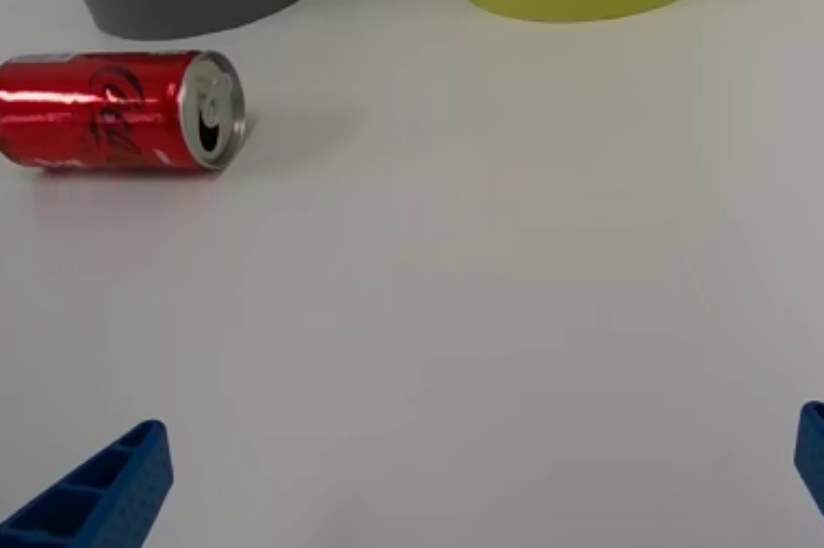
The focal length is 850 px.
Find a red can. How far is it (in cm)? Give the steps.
Pixel: (178, 109)
Endpoints: (114, 53), (114, 167)
Size in the image = 167 - 53 = 114 px
Physical size ~ 5.1 cm
Distance = focal length * physical size / size in the image = 850 * 5.1 / 114 = 38.0 cm
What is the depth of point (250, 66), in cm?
47.2
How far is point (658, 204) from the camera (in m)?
0.330
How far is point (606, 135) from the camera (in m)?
0.372
